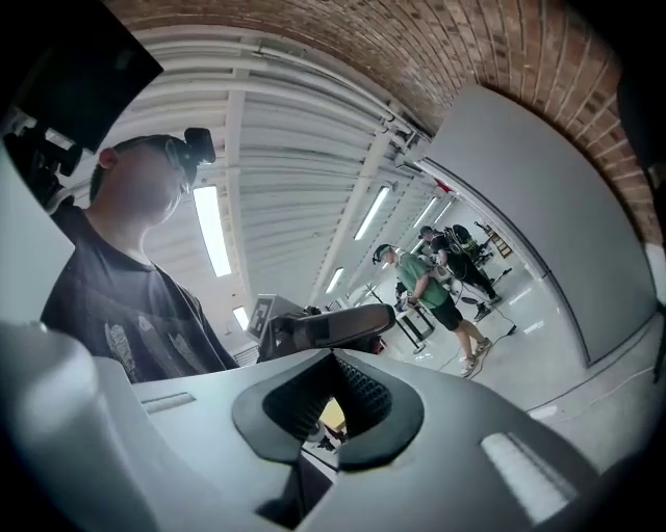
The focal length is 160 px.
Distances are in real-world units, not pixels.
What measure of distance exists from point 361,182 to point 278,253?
6.083 ft

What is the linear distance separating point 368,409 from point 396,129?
2.552 metres

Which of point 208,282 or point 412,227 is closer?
point 208,282

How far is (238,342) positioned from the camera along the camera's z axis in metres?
3.421

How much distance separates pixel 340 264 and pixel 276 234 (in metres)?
2.033

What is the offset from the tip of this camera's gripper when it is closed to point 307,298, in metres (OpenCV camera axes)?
(-0.767, 0.785, 4.524)

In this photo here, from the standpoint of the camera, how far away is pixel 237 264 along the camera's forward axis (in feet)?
6.860

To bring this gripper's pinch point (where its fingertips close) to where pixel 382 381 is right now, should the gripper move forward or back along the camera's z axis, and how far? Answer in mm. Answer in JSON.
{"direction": "back", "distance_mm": 40}

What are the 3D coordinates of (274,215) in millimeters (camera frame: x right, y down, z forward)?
(-828, -775, 2060)

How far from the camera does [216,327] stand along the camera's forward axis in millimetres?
2955

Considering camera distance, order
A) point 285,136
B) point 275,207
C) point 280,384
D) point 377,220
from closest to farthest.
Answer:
point 280,384
point 285,136
point 275,207
point 377,220

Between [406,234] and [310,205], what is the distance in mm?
3418

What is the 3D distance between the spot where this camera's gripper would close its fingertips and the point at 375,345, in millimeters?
93

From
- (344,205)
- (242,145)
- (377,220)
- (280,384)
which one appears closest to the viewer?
(280,384)

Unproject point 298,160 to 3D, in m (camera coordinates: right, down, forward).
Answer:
(-0.422, -1.327, 1.639)

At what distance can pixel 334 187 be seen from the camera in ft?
7.535

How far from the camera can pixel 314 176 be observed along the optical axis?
194.3 centimetres

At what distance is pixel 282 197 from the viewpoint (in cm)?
192.7

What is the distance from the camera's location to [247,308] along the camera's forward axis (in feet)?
9.603

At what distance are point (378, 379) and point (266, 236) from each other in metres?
2.480

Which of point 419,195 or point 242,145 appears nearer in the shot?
point 242,145

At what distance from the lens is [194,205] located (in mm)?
1277

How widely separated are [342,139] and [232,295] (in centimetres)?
315.0

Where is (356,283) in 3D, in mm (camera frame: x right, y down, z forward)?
(644, 346, 4358)

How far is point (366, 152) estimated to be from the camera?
2058mm

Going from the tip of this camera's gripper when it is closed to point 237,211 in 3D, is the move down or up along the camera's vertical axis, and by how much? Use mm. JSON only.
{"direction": "up", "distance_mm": 701}

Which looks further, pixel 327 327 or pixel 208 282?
pixel 208 282
